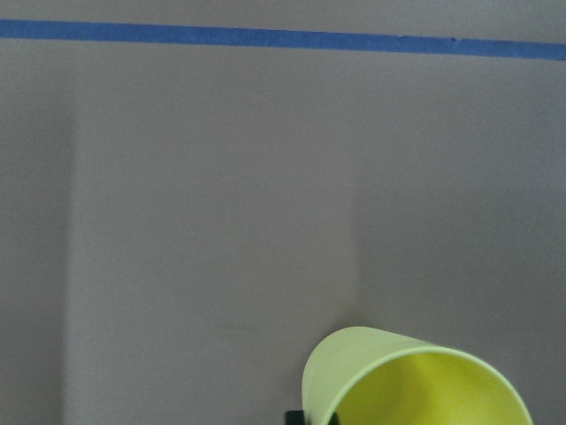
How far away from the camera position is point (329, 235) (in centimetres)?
21.7

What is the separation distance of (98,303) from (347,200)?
137mm

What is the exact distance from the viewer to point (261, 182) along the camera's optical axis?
216mm

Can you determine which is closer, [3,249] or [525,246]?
[3,249]

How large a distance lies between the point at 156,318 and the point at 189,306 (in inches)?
0.67

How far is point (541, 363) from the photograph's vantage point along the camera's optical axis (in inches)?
8.76

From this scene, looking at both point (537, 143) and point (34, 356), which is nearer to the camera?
point (34, 356)

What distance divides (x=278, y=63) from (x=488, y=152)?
0.126 meters

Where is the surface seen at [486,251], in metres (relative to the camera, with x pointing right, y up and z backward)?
(0.111, -0.020, -0.224)

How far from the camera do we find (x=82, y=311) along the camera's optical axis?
0.204m

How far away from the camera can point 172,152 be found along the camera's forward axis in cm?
21.3

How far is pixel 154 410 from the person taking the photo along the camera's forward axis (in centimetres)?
20.4

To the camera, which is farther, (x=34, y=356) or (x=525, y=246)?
(x=525, y=246)

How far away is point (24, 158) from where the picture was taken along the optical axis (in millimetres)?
206

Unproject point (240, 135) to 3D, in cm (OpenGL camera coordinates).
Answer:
(-2.3, 4.2, -21.6)

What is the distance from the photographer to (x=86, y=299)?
0.204 metres

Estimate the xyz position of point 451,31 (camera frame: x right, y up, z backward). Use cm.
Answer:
(9.4, 10.3, -23.1)

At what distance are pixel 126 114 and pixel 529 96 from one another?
0.726 feet

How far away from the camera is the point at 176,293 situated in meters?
0.208

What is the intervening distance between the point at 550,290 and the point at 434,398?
0.298 feet

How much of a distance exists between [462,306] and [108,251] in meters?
0.187
